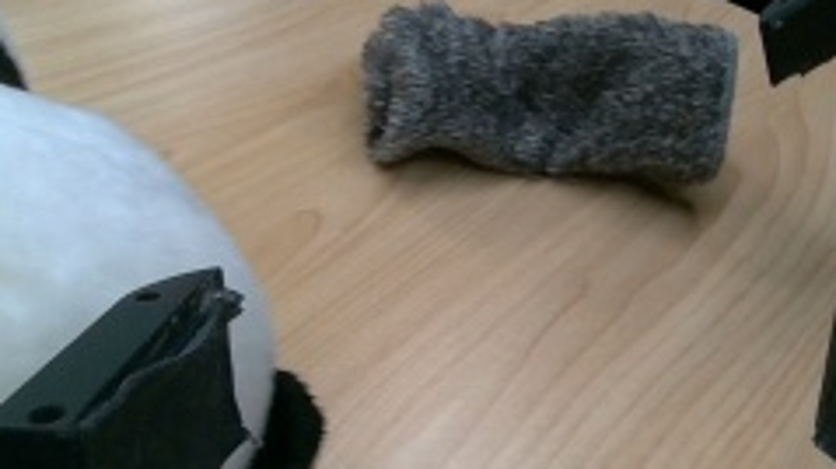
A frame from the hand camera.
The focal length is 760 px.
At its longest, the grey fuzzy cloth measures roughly 0.14 m.
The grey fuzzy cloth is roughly 0.06 m across.
